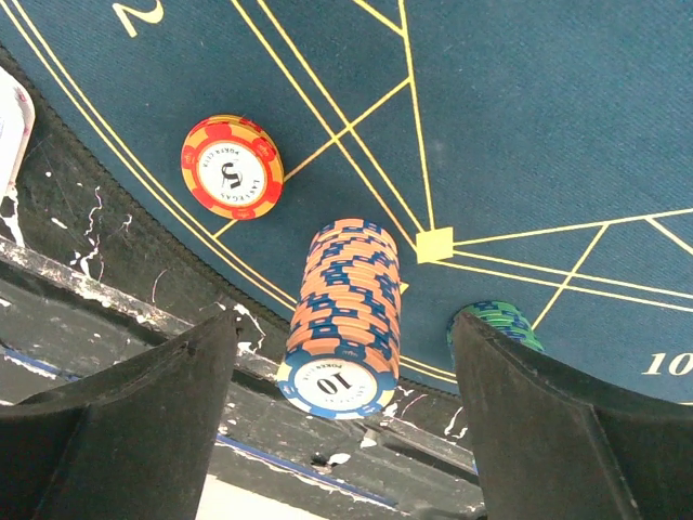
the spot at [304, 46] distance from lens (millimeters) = 145
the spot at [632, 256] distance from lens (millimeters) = 181
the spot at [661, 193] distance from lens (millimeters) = 164
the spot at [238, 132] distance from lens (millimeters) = 155
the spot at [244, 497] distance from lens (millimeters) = 355
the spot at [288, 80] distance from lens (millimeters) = 152
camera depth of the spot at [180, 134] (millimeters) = 167
